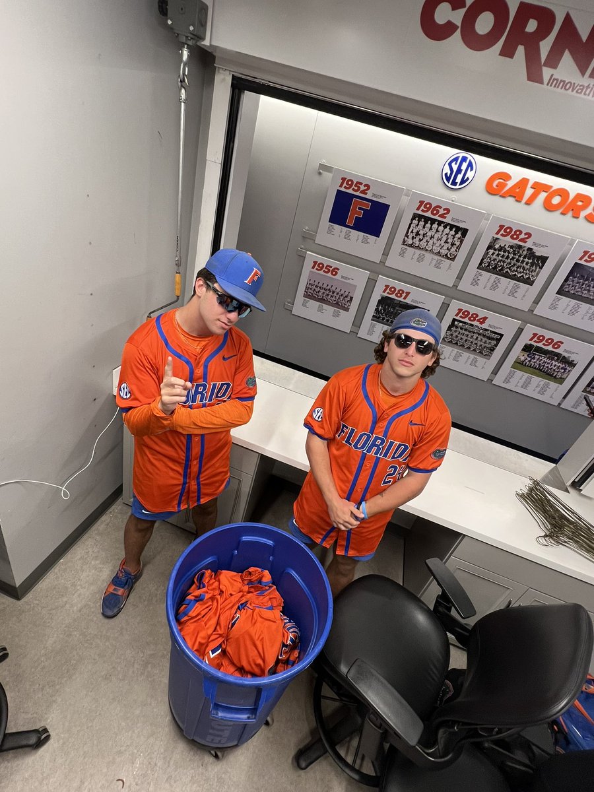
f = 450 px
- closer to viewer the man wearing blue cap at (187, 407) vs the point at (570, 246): The man wearing blue cap at (187, 407).
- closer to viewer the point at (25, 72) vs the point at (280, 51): The point at (25, 72).
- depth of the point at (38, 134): 4.2 feet.
